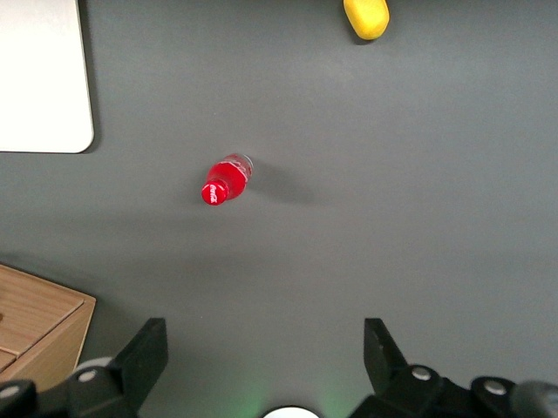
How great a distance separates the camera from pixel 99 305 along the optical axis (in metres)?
0.617

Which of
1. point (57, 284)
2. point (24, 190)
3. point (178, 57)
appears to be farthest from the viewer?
point (57, 284)

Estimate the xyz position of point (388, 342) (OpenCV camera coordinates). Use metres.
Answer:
(0.036, 0.045, 0.114)

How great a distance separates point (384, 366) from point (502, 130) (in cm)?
56.8

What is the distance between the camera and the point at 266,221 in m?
0.577

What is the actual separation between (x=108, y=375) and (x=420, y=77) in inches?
21.89

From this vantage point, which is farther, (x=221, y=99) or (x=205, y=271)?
(x=205, y=271)

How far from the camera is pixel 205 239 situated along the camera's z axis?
58.5 cm

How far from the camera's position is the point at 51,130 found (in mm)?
534

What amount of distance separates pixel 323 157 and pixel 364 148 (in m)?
0.068

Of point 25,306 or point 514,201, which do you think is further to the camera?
point 514,201

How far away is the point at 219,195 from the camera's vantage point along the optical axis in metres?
0.374

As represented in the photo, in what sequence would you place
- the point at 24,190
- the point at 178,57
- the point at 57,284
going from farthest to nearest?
the point at 57,284 > the point at 24,190 > the point at 178,57

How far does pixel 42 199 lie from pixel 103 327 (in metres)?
0.258

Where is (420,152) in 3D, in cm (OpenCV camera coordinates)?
(22.5, -9.3, 54.8)

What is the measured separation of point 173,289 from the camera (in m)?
0.610

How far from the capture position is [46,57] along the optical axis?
1.663 ft

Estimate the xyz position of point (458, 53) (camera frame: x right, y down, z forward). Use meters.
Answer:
(0.268, -0.239, 0.509)

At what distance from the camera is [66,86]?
1.699 feet

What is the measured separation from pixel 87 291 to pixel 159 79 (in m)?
0.400

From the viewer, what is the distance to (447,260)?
1.961ft

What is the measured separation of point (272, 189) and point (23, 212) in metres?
0.430

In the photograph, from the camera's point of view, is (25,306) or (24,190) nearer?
(25,306)
